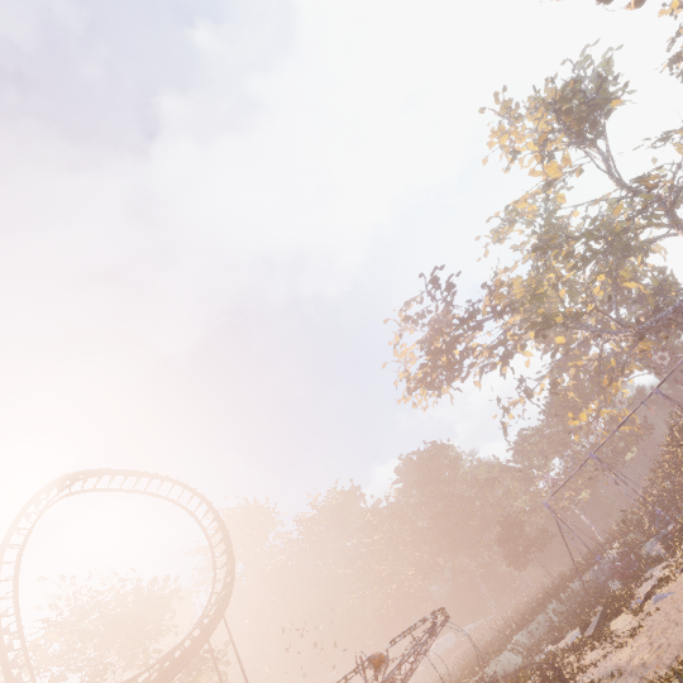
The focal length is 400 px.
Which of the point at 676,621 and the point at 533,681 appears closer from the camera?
the point at 676,621

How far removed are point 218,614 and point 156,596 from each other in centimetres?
964

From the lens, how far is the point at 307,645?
2459 inches

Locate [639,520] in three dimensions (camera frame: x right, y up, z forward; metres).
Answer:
(25.07, -15.17, 33.49)

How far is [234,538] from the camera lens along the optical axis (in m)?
75.7

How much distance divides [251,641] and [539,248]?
226 ft

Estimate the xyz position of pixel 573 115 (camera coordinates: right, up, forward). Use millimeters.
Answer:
(21310, 20622, 37725)

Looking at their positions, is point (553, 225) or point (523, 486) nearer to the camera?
point (553, 225)

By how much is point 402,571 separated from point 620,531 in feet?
162

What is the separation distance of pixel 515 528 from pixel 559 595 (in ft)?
75.7

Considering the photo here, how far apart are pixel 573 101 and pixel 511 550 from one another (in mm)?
51359

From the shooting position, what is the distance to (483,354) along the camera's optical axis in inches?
1517

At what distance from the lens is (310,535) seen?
251ft

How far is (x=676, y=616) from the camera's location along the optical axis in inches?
466

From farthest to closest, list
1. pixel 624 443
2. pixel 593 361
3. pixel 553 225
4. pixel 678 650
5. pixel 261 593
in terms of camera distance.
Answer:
1. pixel 261 593
2. pixel 624 443
3. pixel 593 361
4. pixel 553 225
5. pixel 678 650

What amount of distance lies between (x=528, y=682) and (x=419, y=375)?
29291mm

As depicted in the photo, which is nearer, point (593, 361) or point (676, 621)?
point (676, 621)

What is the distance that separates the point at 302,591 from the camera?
65285mm

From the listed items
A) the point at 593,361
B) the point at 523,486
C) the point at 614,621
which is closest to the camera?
the point at 614,621

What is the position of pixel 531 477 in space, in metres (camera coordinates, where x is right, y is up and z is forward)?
(34.45, -24.84, 72.37)

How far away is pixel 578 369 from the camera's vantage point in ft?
165

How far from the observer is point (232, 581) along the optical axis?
27.6 meters

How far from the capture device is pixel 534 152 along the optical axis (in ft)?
141
